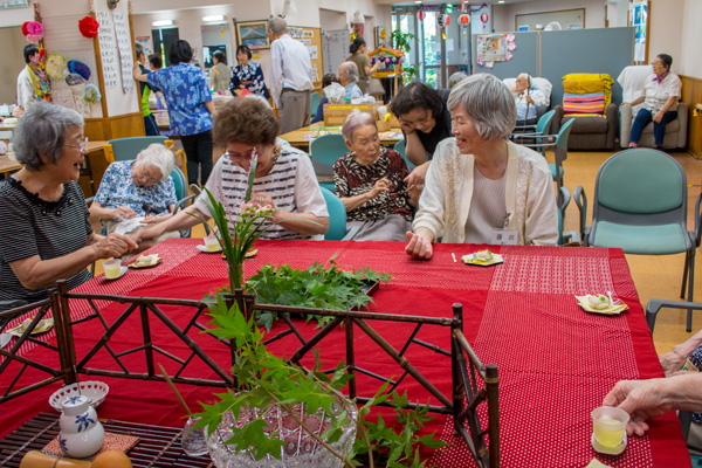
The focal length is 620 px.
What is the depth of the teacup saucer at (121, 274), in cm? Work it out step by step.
Edges: (102, 279), (128, 267)
Actual size ≈ 10.5 cm
Size in pixels = sqrt((128 - 102)^2 + (279 - 267)^2) = 29 px
Distance = focal length * actual size / size in pixels = 620 * 10.5 / 29 = 224.5 cm
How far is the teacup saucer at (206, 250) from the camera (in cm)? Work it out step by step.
Edges: (196, 247), (222, 251)
Actual size ≈ 11.0 cm
Size in pixels = sqrt((222 - 196)^2 + (251 - 247)^2) = 26 px
Distance = focal length * actual size / size in pixels = 620 * 11.0 / 26 = 262.3 cm
